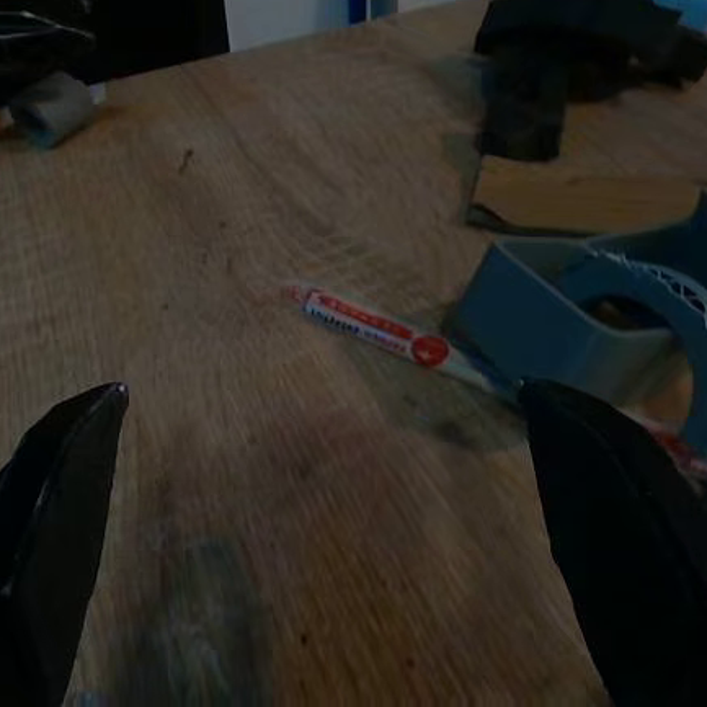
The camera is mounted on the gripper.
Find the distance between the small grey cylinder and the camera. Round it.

13 inches.

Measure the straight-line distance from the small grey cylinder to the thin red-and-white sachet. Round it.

8 inches.

